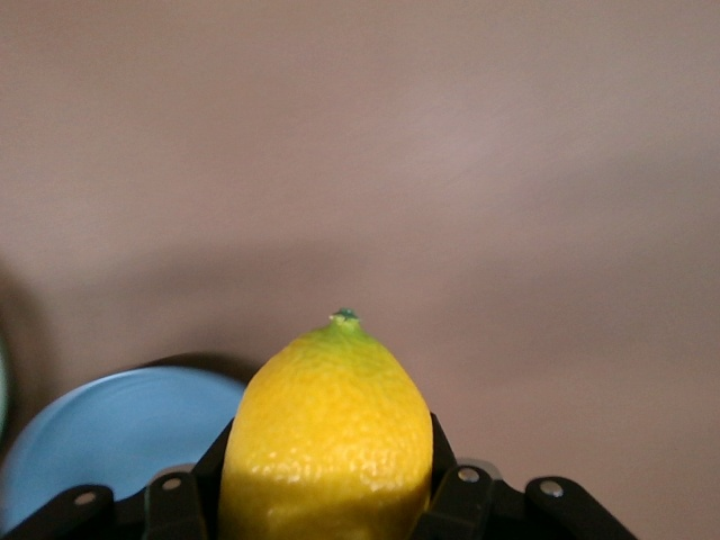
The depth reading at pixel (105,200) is 11.0 in.
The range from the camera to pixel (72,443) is 11.4 in.
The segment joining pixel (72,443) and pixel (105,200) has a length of 6.5 in.
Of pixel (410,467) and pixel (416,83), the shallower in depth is pixel (410,467).
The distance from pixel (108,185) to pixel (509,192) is 10.4 in.
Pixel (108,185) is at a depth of 10.9 in.
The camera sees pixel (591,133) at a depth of 11.5 in.
